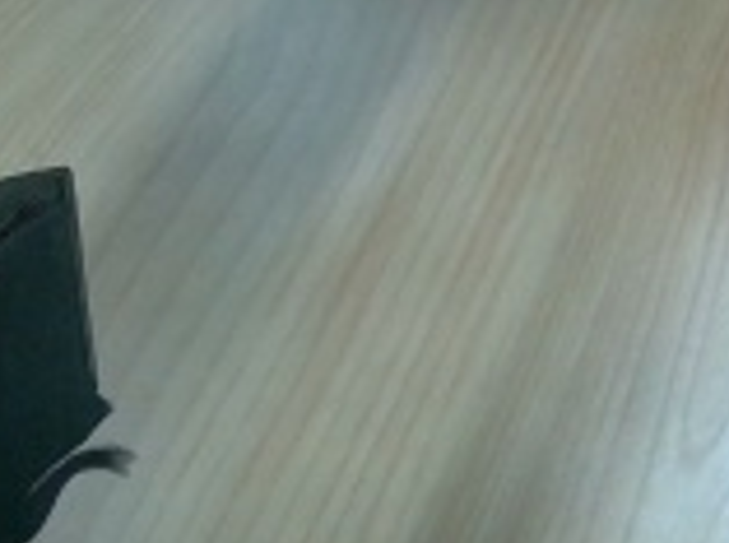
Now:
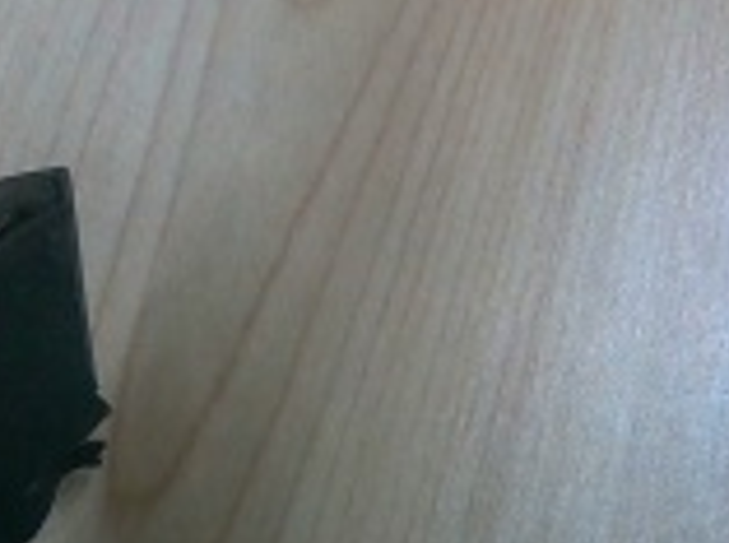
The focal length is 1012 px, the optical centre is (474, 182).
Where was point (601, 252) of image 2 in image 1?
out of view
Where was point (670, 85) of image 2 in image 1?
out of view
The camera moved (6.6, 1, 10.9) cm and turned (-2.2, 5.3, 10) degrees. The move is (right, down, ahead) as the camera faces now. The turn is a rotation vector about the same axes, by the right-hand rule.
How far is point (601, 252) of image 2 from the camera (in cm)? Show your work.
In image 1: out of view, so can't triangulate
Depth by eye ≈ 11.2 cm
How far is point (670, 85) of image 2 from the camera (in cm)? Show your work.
In image 1: out of view, so can't triangulate
Depth by eye ≈ 12.1 cm
